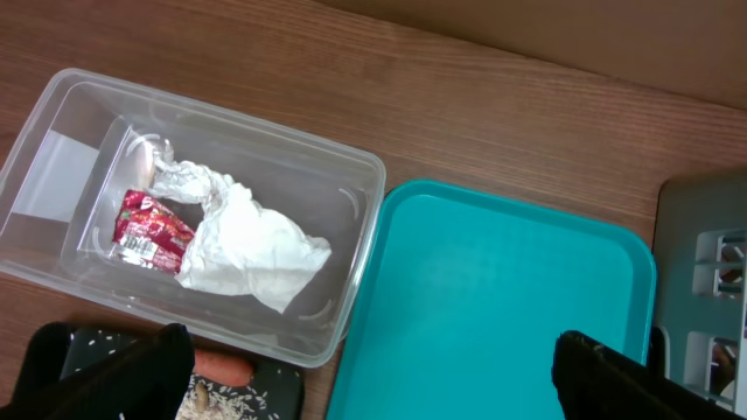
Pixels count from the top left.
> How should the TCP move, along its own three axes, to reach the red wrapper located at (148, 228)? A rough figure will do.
In the tool frame, the offset from the fingertips to the red wrapper located at (148, 228) is 0.23 metres to the left, 0.11 metres down and 0.26 metres forward.
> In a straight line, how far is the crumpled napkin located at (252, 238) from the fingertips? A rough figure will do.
Measured at the fingertips, my distance to the crumpled napkin located at (252, 238) is 0.30 metres.
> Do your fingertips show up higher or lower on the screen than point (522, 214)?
In the camera image, the fingertips appear lower than point (522, 214).
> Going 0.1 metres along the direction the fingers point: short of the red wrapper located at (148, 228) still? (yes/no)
yes
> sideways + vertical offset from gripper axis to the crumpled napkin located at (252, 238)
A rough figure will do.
To center the crumpled napkin located at (252, 238) on the tool axis, the gripper moves 0.12 metres to the left and 0.12 metres down.
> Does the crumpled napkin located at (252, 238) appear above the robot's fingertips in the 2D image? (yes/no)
Yes.
